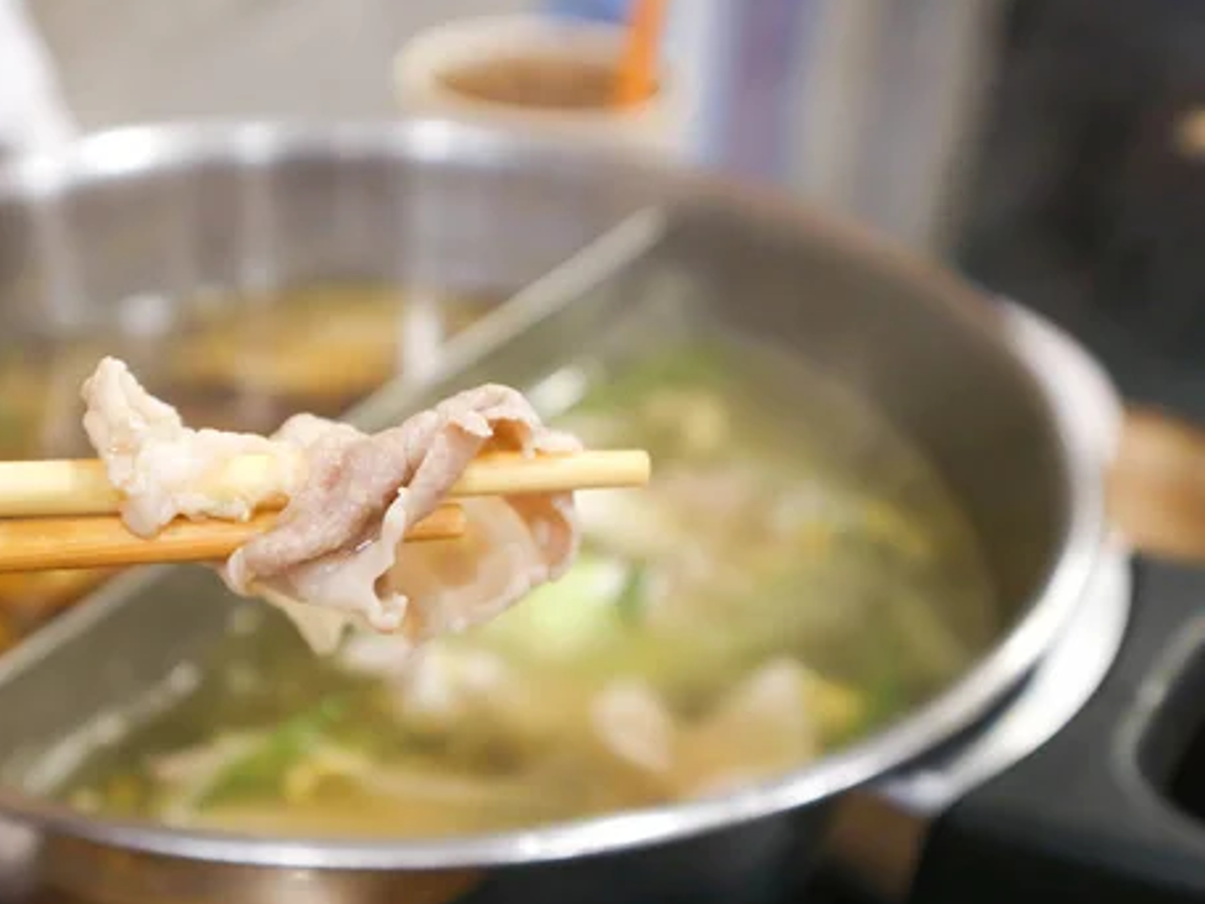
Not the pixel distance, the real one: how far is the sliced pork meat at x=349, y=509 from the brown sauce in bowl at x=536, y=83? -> That's roughly 0.382m.
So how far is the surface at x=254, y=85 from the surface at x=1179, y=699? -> approx 0.449m
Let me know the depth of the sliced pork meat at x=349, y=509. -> It's roughly 0.421m from the lens.
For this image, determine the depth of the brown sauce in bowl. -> Close to 0.775m.
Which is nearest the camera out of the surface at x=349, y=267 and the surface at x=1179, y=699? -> Closer: the surface at x=1179, y=699
